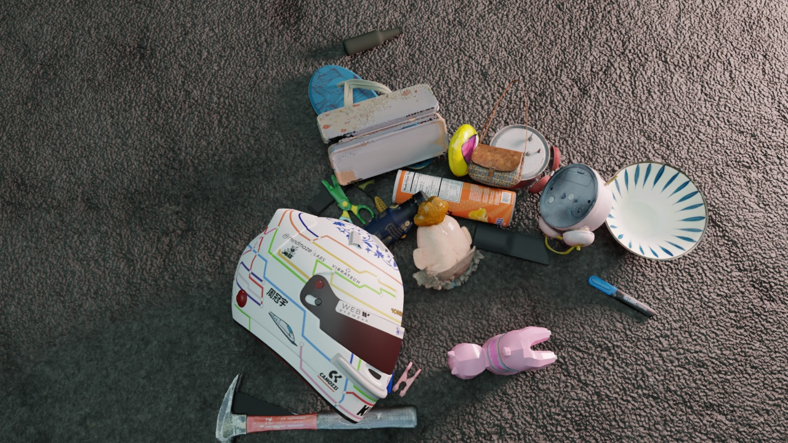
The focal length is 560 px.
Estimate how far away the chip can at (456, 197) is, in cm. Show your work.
Edge pixels: (394, 186), (513, 210)
Physical span across the view ~ 21.7 cm
Span in pixels = sqrt((513 - 394)**2 + (210 - 186)**2) = 121 px
Distance from the camera = focal length * physical span / span in pixels = 560 * 21.7 / 121 = 100.4 cm
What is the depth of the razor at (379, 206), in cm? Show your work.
Edge pixels: (367, 180), (396, 239)
Physical span across the view ~ 12.1 cm
Span in pixels = sqrt((396 - 367)**2 + (239 - 180)**2) = 66 px
Distance from the camera = focal length * physical span / span in pixels = 560 * 12.1 / 66 = 102.7 cm
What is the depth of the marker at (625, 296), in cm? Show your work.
Edge pixels: (588, 277), (655, 315)
Physical span across the view ~ 13.2 cm
Span in pixels = sqrt((655 - 588)**2 + (315 - 277)**2) = 77 px
Distance from the camera = focal length * physical span / span in pixels = 560 * 13.2 / 77 = 96.0 cm
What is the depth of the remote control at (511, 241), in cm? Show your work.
Edge pixels: (474, 234), (548, 252)
Physical span across the view ~ 13.7 cm
Span in pixels = sqrt((548 - 474)**2 + (252 - 234)**2) = 76 px
Distance from the camera = focal length * physical span / span in pixels = 560 * 13.7 / 76 = 100.9 cm
